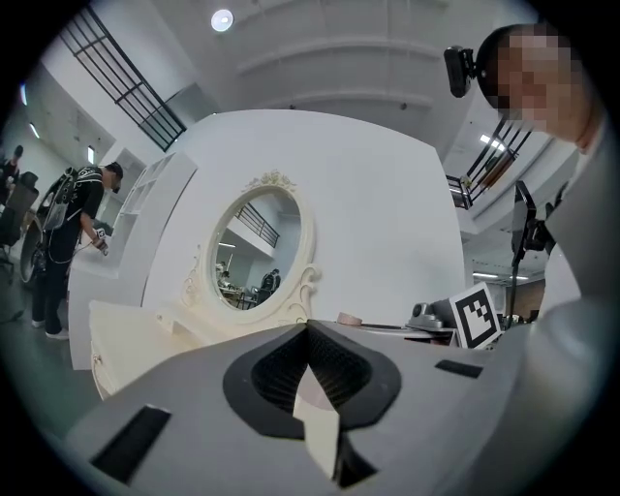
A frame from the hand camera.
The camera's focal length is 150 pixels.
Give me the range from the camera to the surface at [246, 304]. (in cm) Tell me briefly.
Roughly 54.8 cm from the viewpoint.
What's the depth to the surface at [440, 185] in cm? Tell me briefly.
Approximately 57.2 cm.
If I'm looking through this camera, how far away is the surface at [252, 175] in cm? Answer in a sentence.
It's 83.1 cm away.
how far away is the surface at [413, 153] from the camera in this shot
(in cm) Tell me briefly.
Maybe 66.3 cm.
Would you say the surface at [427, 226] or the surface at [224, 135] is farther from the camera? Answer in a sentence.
The surface at [224, 135] is more distant.
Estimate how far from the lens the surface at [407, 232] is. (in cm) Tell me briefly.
Maybe 53.6 cm.
